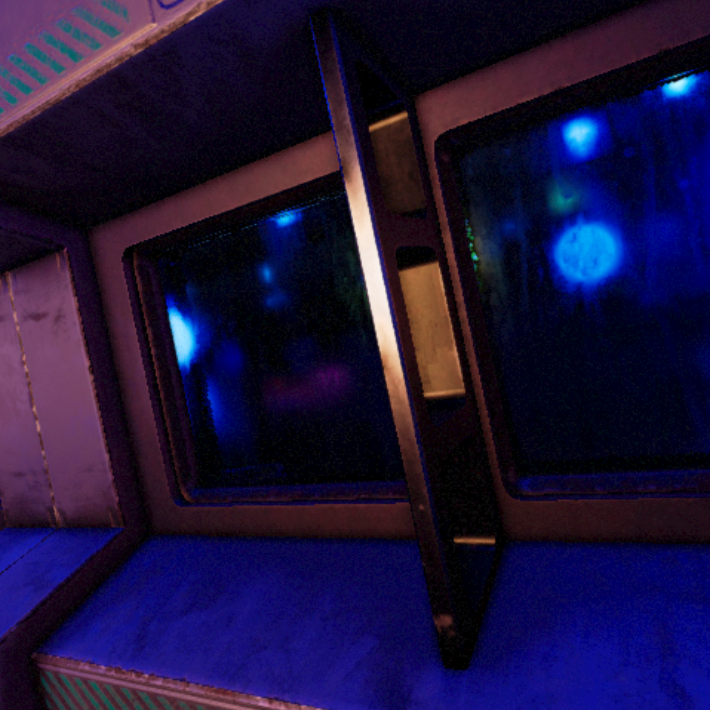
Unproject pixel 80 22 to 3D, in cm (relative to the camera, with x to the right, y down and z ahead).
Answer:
(-73, -89, 121)

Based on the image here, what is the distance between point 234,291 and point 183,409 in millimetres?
617

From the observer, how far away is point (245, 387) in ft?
6.81

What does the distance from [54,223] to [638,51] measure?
7.10ft

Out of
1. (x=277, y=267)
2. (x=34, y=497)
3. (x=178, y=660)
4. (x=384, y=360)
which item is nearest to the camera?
(x=384, y=360)

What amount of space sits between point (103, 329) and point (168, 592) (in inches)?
43.5

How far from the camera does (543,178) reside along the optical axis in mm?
1426

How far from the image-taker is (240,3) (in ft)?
3.40

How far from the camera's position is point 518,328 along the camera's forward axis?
5.05 ft

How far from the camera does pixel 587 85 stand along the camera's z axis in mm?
1241

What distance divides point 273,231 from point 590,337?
123cm

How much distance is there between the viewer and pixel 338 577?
1.59 m

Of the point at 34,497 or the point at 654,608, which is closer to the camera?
the point at 654,608

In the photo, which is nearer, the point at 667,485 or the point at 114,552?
the point at 667,485

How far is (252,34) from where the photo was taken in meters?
1.12

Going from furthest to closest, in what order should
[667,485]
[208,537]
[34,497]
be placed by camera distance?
[34,497], [208,537], [667,485]

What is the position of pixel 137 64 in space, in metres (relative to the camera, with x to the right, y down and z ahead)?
(-0.57, -0.76, 1.19)

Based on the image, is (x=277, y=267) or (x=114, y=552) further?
(x=114, y=552)

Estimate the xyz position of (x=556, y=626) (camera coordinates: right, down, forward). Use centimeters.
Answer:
(49, 65, 120)

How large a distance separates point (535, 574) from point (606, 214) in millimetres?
1053

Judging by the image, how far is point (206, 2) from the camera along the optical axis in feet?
3.40

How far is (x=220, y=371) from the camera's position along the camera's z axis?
2.12m

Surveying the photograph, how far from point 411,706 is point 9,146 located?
194 cm
